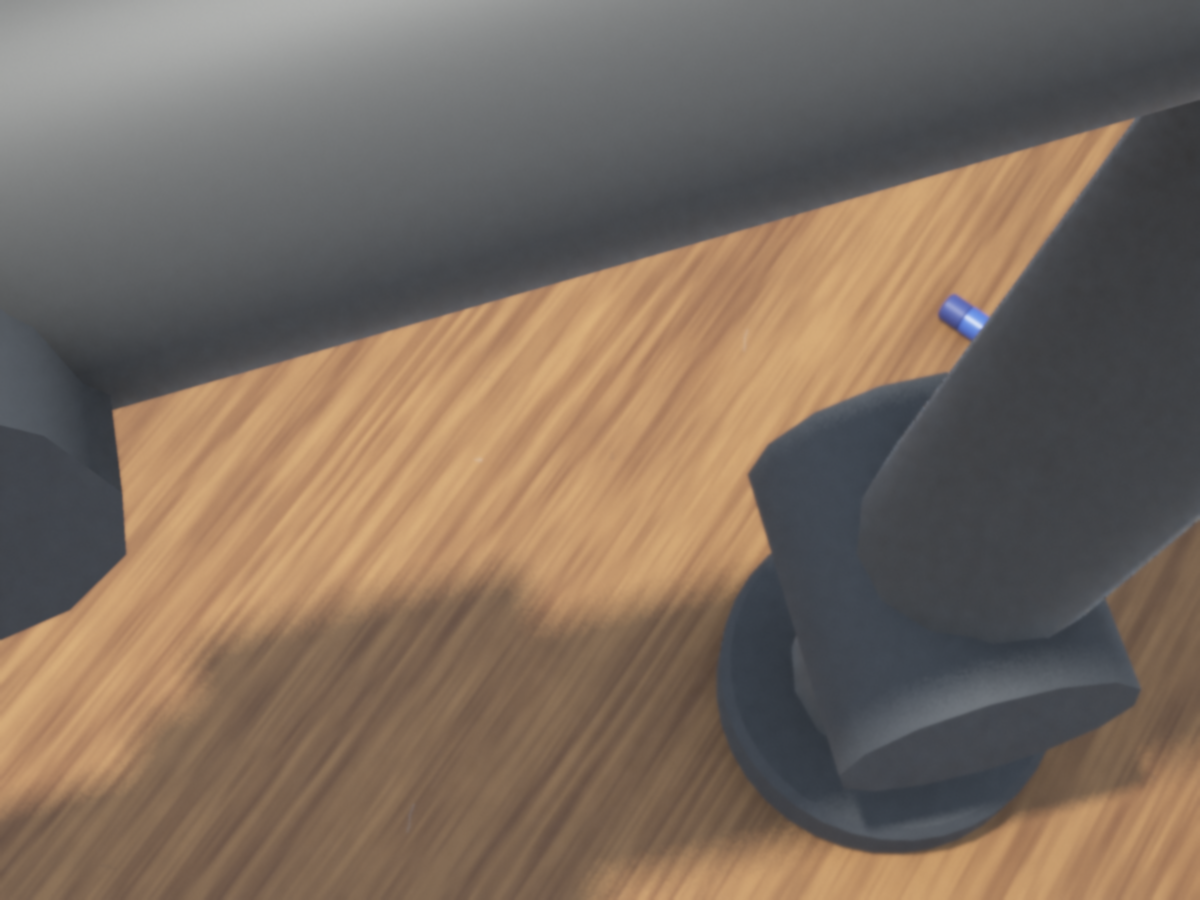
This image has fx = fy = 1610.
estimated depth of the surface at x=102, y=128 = 23 cm
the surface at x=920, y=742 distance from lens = 54 cm
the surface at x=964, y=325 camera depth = 78 cm
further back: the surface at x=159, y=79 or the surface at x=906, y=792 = the surface at x=906, y=792
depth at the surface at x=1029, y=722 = 55 cm
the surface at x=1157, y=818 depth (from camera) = 69 cm
